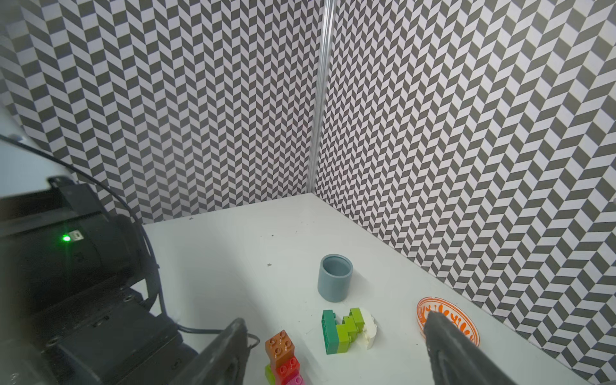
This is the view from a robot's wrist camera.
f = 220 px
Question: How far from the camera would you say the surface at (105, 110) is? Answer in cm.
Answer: 53.2 cm

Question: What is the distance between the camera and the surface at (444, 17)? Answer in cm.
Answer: 51.4 cm

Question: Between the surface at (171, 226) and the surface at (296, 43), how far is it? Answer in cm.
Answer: 69.8 cm

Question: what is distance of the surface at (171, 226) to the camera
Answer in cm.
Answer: 60.5 cm

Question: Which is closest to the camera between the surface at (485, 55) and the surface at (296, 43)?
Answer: The surface at (485, 55)

